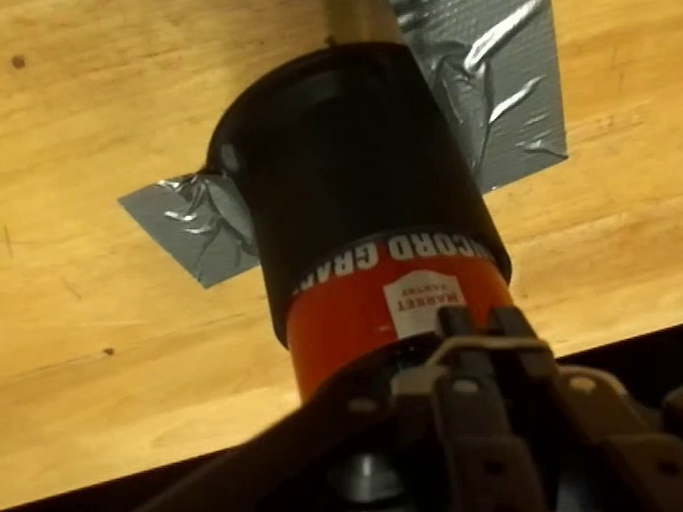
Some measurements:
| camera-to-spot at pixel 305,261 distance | 21.2 cm |
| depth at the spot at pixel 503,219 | 33.6 cm |
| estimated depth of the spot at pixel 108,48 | 21.7 cm |
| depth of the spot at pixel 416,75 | 24.5 cm |
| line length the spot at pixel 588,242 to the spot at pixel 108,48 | 25.0 cm |
